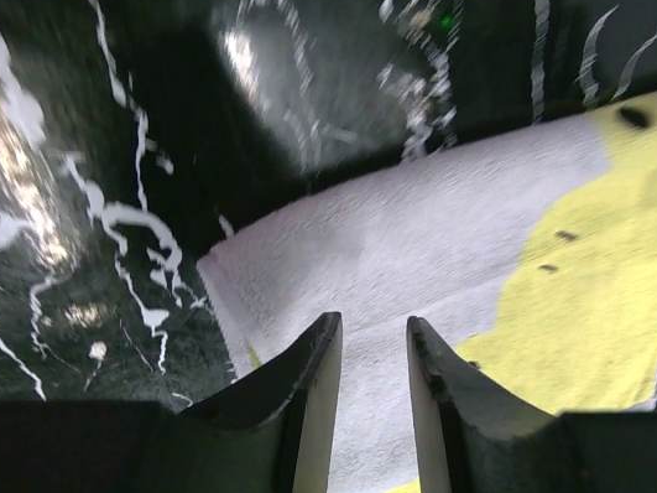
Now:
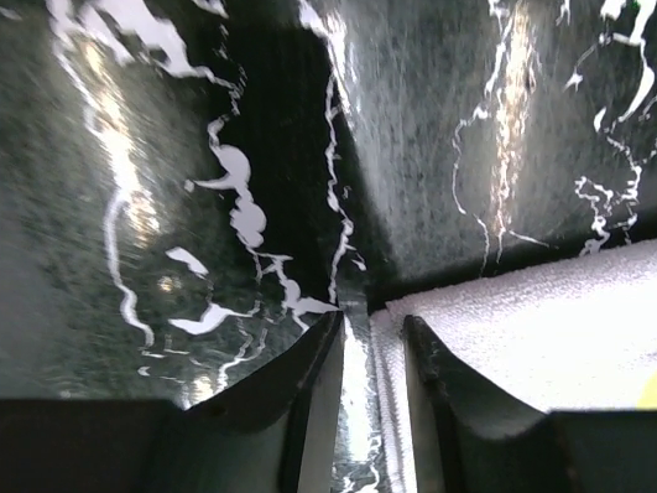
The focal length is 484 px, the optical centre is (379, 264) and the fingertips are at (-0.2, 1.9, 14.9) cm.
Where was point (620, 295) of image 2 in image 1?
[447, 203]
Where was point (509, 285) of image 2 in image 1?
[333, 204]
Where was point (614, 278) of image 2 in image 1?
[437, 185]
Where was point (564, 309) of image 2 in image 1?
[397, 222]
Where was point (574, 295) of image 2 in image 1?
[403, 207]
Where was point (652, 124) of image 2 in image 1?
[441, 15]
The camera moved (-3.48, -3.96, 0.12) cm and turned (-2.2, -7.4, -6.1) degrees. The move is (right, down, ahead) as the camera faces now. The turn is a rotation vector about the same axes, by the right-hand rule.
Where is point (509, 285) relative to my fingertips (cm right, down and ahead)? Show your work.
Same point in image 1: (333, 204)
Lens distortion: small
With the camera's turn undone = (333, 204) rotated by (2.2, 7.4, 6.1) degrees = (403, 184)
Shift in x = 403 − 509 = -106 px
Pixels from centre = 403 − 379 = 24 px
Depth = (focal length × move right − pixels from centre × move ahead) ÷ shift = (484 × (-3.48) − 24 × 0.12) ÷ (-106) = (-1684.32 − 2.88) ÷ (-106) = -1687.2 ÷ (-106) = 15.9 cm
Right of the camera = (x − centre x) × depth ÷ focal length = (509 − 379) × 15.9 ÷ 484 = 4.3 cm
Down from the camera = (y − centre y) × depth ÷ focal length = (285 − 264) × 15.9 ÷ 484 = 0.7 cm
From the fingertips = (right, down, depth) − fingertips = (4.3, 0.7, 15.9) − (-0.2, 1.9, 14.9) = (4.5, -1.2, 1.0) cm
Would the fingertips close on that exact spot? no
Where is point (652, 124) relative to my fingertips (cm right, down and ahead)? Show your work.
Same point in image 1: (441, 15)
Lens distortion: small
With the camera's turn undone = (441, 15) rotated by (2.2, 7.4, 6.1) degrees = (537, -5)
Shift in y = -5 − 124 = -129 px
Pixels from centre = -5 − 264 = -269 px
Depth = (focal length × move down − pixels from centre × move ahead) ÷ shift = (484 × (-3.96) − (-269) × 0.12) ÷ (-129) = (-1916.64 − (-32.28)) ÷ (-129) = -1884.36 ÷ (-129) = 14.6 cm
Right of the camera = (x − centre x) × depth ÷ focal length = (652 − 379) × 14.6 ÷ 484 = 8.2 cm
Down from the camera = (y − centre y) × depth ÷ focal length = (124 − 264) × 14.6 ÷ 484 = -4.2 cm
From the fingertips = (right, down, depth) − fingertips = (8.2, -4.2, 14.6) − (-0.2, 1.9, 14.9) = (8.4, -6.1, -0.3) cm
Would the fingertips close on that exact spot? no
